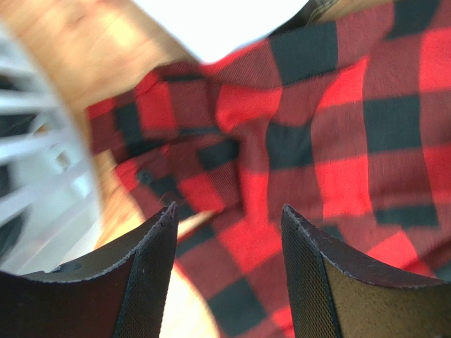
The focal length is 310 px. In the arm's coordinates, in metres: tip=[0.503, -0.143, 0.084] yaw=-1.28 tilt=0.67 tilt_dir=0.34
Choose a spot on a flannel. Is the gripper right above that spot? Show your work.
Flannel: pixel (354, 121)
Spot straight below the gripper: (233, 179)
Gap right in the picture ≈ 0.082 m
Gap up in the picture ≈ 0.041 m
Picture right, in the arm's axes = (cos(yaw), sin(yaw)) = (cos(-1.28), sin(-1.28)) = (0.287, -0.958)
Picture up, in the arm's axes = (-sin(yaw), cos(yaw)) = (0.958, 0.287)
Move = gap right × picture right + gap up × picture up = 0.082 × (0.287, -0.958) + 0.041 × (0.958, 0.287) = (0.063, -0.067) m
New position = tip + move = (0.503, -0.143) + (0.063, -0.067) = (0.566, -0.210) m
Distance to move = √(0.063² + (-0.067)²) = 0.092 m
Lined up (within 0.02 m)? 0.092 ≥ 0.02, so no
